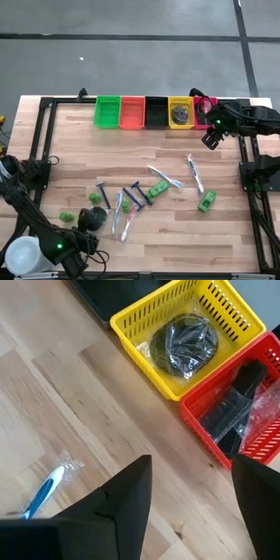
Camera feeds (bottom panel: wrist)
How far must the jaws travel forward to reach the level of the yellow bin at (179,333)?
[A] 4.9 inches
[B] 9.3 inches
[B]
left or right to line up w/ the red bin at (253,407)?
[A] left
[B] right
[B]
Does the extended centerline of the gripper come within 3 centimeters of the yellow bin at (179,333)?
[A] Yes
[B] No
[B]
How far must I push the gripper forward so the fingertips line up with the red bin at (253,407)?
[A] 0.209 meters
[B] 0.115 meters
[A]
